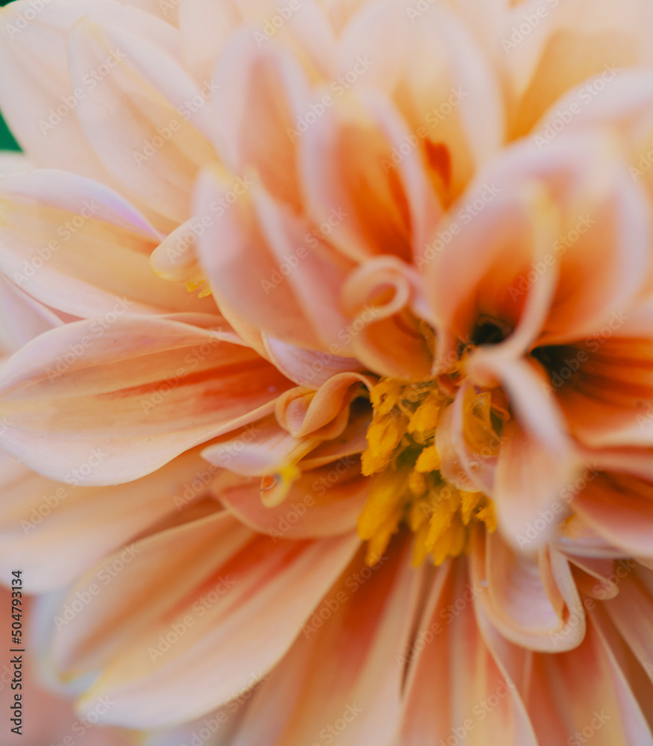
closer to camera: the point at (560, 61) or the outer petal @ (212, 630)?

The point at (560, 61)

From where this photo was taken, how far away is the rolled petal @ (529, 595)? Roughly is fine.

11 centimeters

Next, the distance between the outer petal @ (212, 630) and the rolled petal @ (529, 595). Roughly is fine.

3 centimeters

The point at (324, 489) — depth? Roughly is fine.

13 centimeters

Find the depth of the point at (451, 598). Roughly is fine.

13 centimeters

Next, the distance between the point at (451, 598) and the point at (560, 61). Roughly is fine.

6 centimeters

